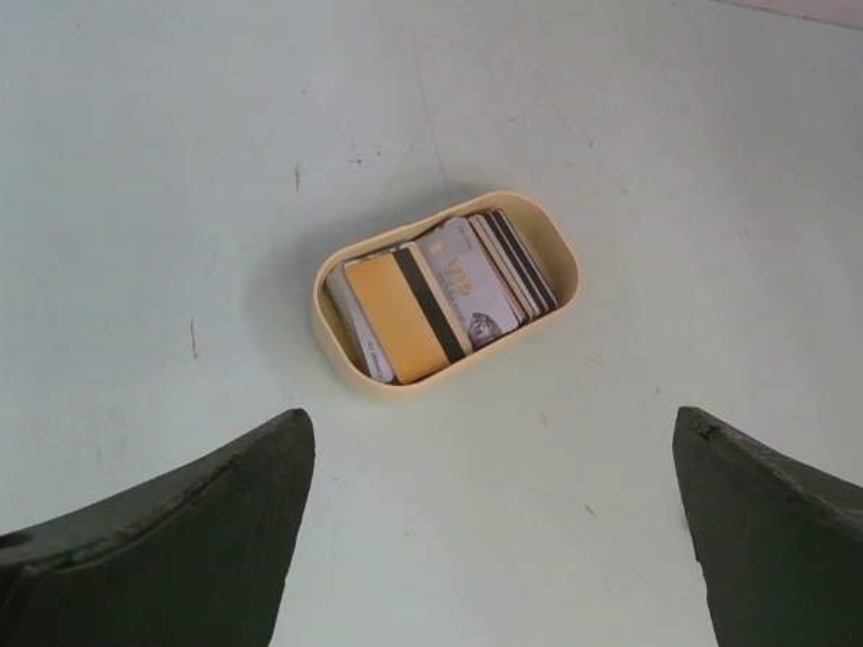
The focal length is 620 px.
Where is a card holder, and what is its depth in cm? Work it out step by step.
Pixel: (539, 233)
Edges: (410, 224), (477, 362)
Apparent size = √((477 − 410)² + (362 − 224)²) = 153 px
Actual size ≈ 10.7 cm
Depth = focal length × actual size / apparent size = 620 × 10.7 / 153 = 43.4 cm
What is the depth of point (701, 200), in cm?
58.7
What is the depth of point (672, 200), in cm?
57.3
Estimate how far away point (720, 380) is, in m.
0.520
